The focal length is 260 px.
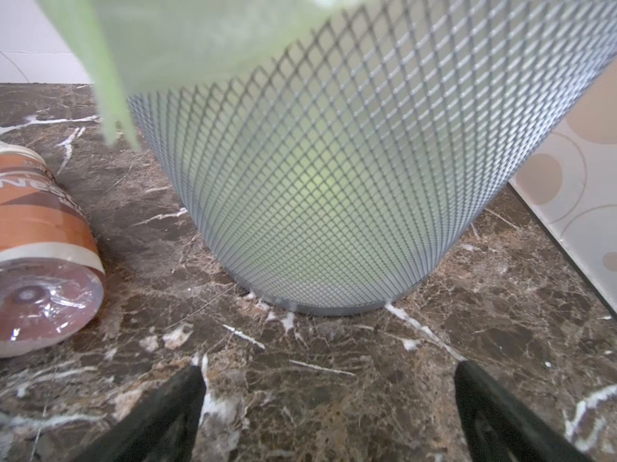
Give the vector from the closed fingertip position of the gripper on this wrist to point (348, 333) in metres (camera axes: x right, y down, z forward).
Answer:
(0.020, 0.013, 0.071)

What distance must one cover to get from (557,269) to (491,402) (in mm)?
201

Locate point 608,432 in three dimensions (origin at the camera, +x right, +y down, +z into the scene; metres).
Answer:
(0.171, 0.108, 0.134)

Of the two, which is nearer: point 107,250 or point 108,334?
point 108,334

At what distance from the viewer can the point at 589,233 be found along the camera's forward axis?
245 millimetres

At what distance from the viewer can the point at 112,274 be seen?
189mm

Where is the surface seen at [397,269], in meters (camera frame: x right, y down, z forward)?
(0.047, 0.019, 0.132)

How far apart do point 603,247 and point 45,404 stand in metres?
0.45

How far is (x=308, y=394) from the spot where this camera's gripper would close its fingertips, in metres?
0.06

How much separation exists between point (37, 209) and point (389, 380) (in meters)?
0.21

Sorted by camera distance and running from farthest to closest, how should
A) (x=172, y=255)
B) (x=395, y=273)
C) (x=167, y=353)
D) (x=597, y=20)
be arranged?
(x=172, y=255)
(x=167, y=353)
(x=395, y=273)
(x=597, y=20)

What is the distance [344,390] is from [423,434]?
0.152 ft

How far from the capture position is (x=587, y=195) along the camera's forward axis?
0.24m

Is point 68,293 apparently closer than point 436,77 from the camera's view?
No

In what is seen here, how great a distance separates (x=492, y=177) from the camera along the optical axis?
0.301 feet

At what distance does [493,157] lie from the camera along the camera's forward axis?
3.20 inches

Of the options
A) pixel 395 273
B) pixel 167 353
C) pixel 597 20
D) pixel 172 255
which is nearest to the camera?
pixel 597 20

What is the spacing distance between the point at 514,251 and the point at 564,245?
131 mm

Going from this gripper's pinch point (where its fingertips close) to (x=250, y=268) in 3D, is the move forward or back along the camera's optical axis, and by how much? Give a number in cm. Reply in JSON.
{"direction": "forward", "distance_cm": 5.0}

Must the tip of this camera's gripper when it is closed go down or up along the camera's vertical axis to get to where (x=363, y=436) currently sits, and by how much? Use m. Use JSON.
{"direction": "down", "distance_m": 0.052}

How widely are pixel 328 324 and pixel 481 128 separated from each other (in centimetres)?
13.6

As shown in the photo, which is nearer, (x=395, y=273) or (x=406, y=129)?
(x=406, y=129)

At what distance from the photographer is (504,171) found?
0.09 meters

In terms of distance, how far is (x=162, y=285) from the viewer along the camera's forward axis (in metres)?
0.18

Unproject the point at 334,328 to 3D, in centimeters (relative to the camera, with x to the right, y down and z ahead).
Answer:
(1.8, 6.0, 16.8)

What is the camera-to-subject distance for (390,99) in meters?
0.06

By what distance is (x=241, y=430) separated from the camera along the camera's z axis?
0.14 m
